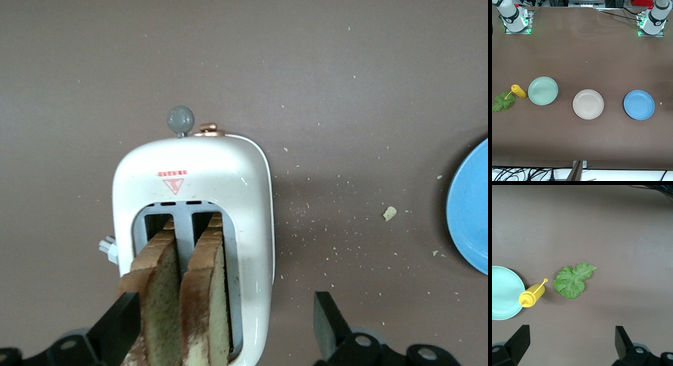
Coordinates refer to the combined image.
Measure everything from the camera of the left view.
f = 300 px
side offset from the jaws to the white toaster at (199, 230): Left by 1.2 in
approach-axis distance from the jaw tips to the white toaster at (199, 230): 3.9 in
